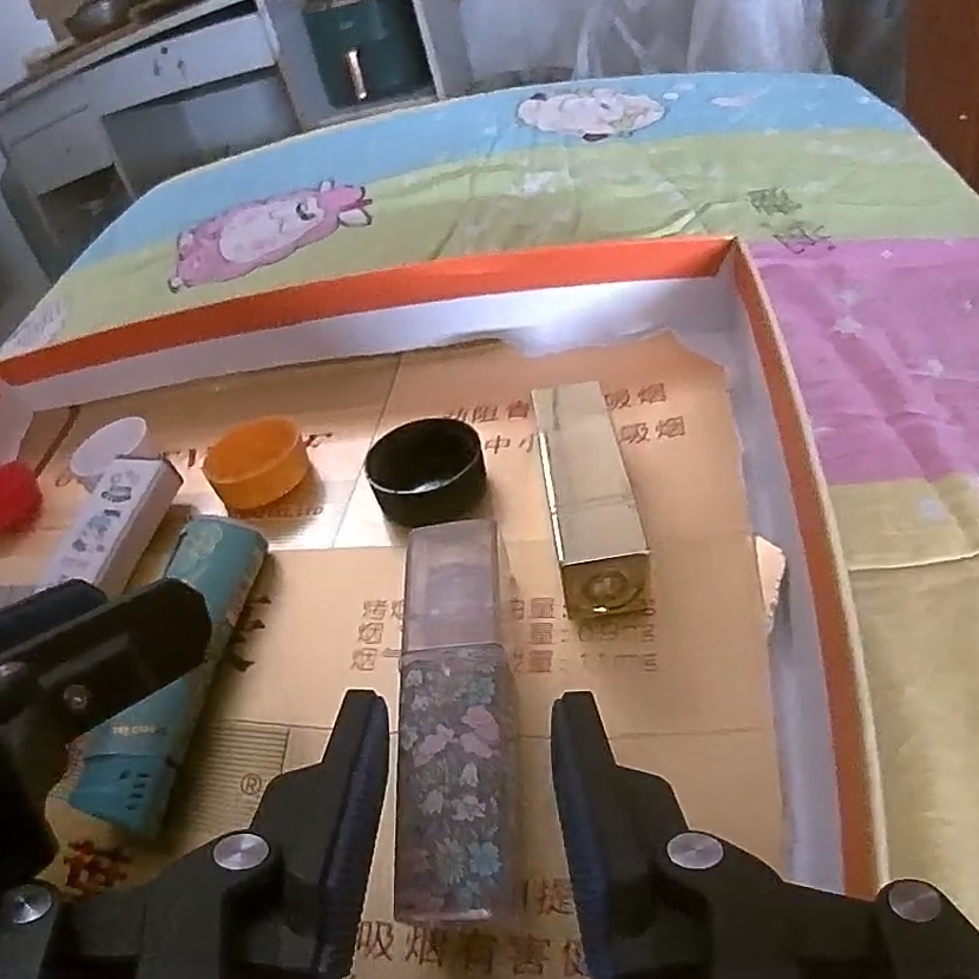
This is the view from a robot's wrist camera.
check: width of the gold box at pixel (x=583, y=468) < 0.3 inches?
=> No.
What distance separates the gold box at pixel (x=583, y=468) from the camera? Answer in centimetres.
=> 15.7 centimetres.
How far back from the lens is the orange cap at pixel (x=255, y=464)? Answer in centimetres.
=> 20.2 centimetres.
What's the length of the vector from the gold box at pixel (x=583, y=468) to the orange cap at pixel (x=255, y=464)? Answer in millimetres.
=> 98 millimetres.
